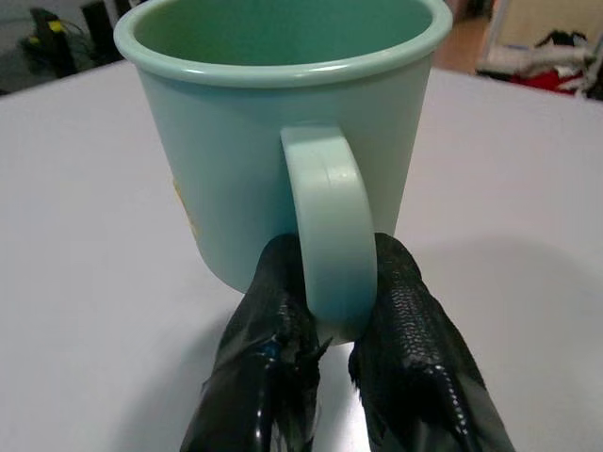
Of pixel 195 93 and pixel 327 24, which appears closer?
pixel 195 93

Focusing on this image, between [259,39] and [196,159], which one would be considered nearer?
[196,159]

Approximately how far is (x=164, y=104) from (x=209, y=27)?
0.052 metres

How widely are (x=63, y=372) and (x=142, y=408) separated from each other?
0.042 metres

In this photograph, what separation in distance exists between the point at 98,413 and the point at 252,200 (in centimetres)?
12.8

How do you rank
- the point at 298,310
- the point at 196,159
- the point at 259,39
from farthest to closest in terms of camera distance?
1. the point at 259,39
2. the point at 196,159
3. the point at 298,310

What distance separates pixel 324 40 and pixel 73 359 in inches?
6.91

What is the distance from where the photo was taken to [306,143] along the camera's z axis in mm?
73

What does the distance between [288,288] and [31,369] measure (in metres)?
0.168

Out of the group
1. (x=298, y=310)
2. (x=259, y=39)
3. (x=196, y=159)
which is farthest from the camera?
(x=259, y=39)

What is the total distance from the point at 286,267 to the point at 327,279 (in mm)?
10

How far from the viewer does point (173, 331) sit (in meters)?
0.185

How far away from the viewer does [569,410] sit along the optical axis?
15.5 cm

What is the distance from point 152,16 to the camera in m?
0.107

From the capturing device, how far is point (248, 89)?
0.073m

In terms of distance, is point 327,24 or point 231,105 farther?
point 327,24

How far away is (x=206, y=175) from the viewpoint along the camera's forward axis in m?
0.093

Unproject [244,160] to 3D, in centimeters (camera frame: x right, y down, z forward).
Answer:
(-1.3, -1.3, 8.4)

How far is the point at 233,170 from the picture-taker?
3.44 inches

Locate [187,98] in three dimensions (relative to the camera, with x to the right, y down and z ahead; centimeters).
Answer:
(-2.4, -2.6, 8.1)

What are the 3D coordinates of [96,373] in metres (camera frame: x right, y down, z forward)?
(-0.091, 0.068, 0.169)

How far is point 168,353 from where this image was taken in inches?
6.95

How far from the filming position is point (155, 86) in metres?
0.086
